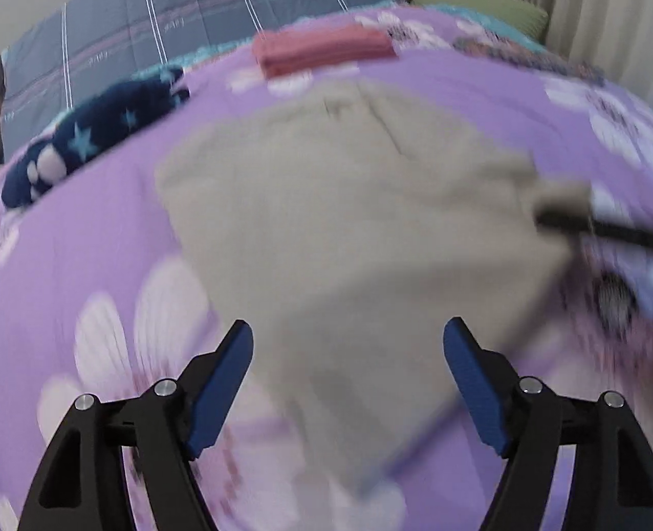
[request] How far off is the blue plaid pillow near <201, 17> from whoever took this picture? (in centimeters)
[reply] 66.4
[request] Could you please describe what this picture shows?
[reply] A robot's wrist or hand-held gripper with two blue-padded fingers is over a purple floral bedspread, where a beige cloth item is spread out near a folded pink cloth and a navy item with stars, while a dark gripper-like tip touches the beige cloth from the right.
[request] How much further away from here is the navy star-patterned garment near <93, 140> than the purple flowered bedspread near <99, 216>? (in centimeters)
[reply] 7.9
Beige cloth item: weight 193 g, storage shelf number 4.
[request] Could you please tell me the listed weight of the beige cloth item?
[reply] The beige cloth item's listed weight is 193 g.
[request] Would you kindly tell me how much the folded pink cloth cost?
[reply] Sorry, the photo can't show that.
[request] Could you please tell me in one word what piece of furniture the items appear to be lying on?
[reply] Bed
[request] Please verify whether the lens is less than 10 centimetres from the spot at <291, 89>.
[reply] no
